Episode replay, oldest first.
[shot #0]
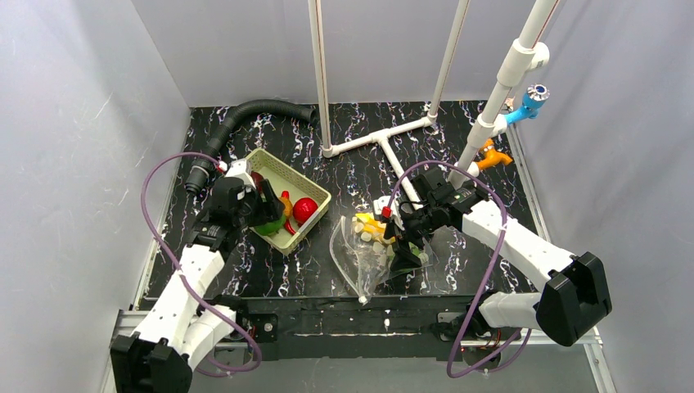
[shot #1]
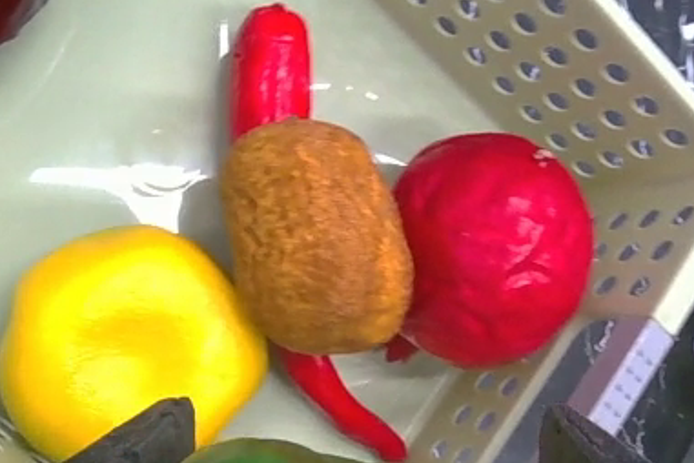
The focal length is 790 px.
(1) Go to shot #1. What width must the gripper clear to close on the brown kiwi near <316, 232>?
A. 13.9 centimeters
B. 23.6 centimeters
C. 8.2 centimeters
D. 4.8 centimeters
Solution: D
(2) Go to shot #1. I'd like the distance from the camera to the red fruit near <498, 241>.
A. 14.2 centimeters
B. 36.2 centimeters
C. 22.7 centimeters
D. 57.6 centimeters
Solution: C
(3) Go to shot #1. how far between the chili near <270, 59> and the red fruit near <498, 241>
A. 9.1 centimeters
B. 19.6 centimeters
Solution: A
